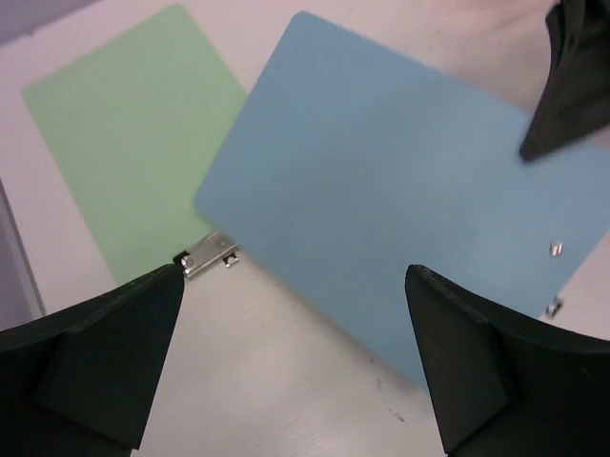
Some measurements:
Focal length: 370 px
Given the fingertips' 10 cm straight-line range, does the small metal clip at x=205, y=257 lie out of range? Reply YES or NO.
YES
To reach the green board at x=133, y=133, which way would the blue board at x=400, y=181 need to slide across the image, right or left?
left
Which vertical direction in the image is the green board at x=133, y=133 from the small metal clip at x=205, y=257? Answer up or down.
up
